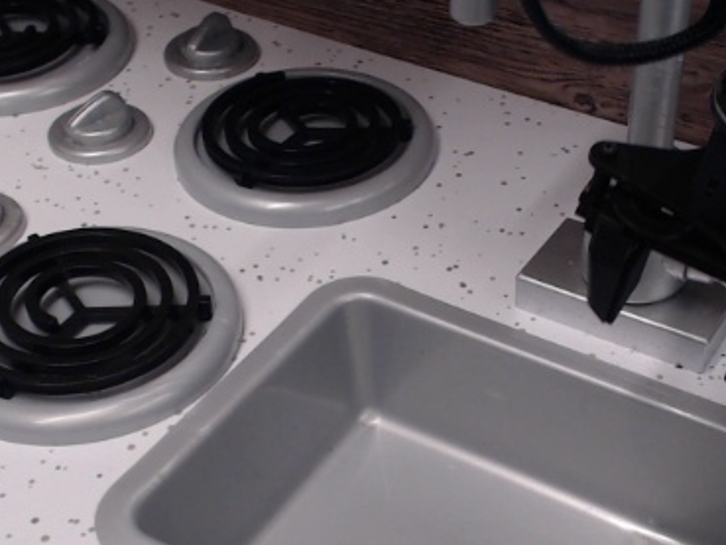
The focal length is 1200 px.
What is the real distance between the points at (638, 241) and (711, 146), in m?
0.050
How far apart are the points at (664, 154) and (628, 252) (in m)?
0.035
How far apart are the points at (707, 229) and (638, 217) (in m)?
0.031
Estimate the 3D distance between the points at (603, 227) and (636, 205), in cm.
1.3
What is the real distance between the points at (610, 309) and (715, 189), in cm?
7.2
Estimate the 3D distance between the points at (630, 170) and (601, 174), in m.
0.013
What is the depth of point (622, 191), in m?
0.408
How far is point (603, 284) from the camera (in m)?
0.429
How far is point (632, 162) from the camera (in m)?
0.401
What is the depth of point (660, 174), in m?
0.399
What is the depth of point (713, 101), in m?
0.359
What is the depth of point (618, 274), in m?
0.421
